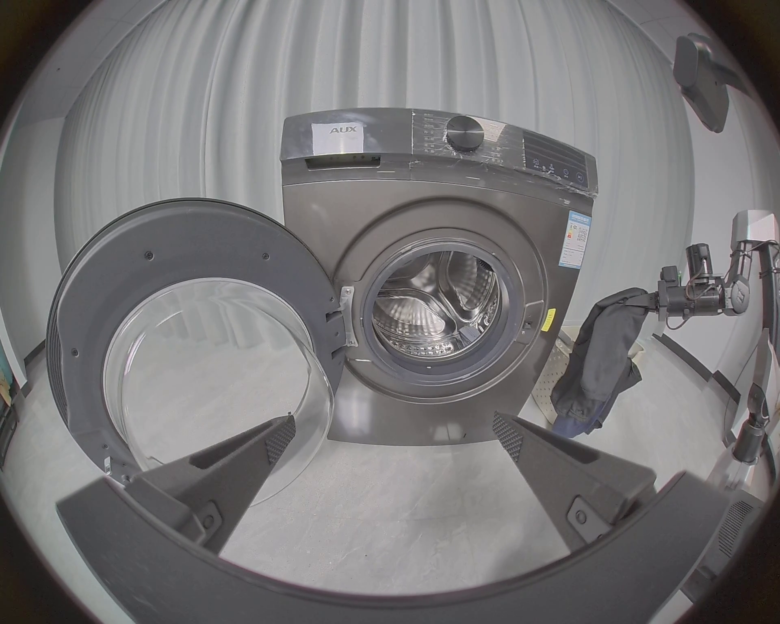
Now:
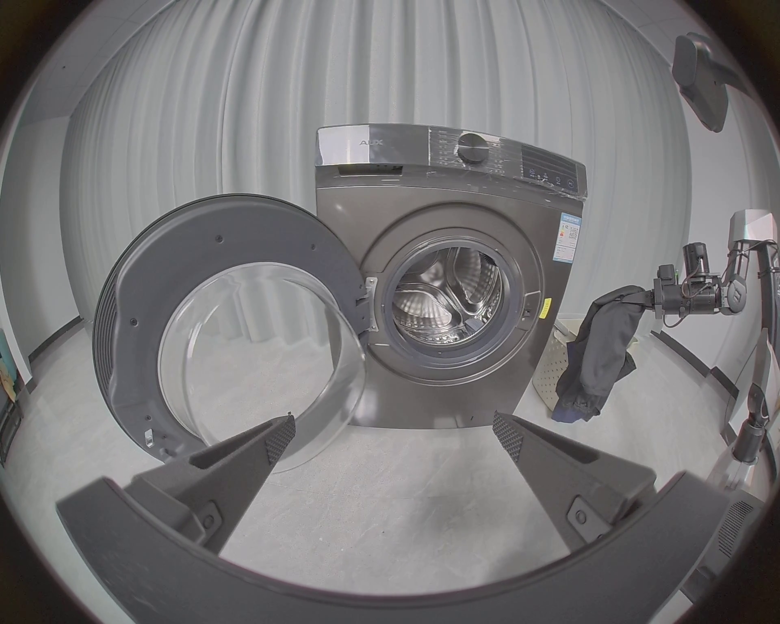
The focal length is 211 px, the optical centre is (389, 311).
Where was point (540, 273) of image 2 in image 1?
[543, 280]
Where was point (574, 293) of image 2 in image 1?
[579, 299]
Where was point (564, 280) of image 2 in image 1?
[571, 289]
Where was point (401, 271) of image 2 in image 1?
[381, 279]
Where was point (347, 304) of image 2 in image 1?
[315, 321]
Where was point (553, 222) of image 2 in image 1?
[559, 222]
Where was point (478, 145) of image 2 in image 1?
[471, 129]
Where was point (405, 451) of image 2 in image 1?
[392, 470]
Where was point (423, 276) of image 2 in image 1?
[414, 280]
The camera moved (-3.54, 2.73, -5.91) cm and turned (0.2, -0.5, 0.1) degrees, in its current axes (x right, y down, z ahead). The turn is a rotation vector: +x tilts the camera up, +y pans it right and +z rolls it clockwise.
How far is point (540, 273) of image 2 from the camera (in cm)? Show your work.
Same point in image 1: (543, 280)
Lens distortion: too large to triangulate
Depth by eye ≈ 42.1 cm
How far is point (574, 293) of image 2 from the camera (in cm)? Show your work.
Same point in image 1: (579, 299)
Lens distortion: too large to triangulate
Depth by eye ≈ 100.9 cm
